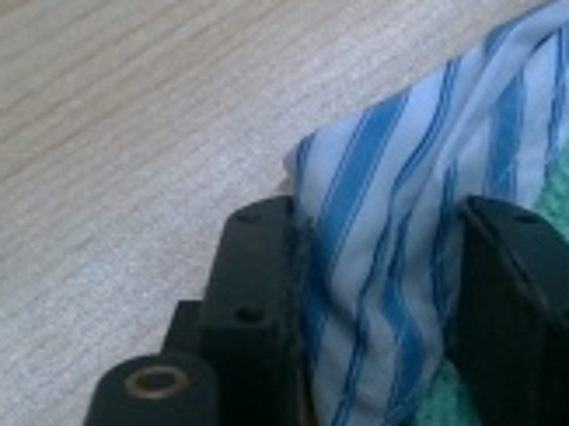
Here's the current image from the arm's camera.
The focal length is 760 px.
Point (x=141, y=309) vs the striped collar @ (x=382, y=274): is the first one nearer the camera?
nope
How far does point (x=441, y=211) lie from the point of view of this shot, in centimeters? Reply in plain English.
About 9.3 centimetres from the camera.
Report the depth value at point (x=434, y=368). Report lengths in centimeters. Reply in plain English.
Depth: 9.0 centimetres.
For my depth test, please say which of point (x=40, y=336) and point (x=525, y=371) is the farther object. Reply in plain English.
That's point (x=40, y=336).
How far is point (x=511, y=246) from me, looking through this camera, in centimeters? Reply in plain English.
Around 7.9 centimetres.
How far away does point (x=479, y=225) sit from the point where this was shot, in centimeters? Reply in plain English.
Around 8.4 centimetres.
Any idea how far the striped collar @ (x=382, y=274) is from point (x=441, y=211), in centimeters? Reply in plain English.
Looks like 1.1 centimetres.
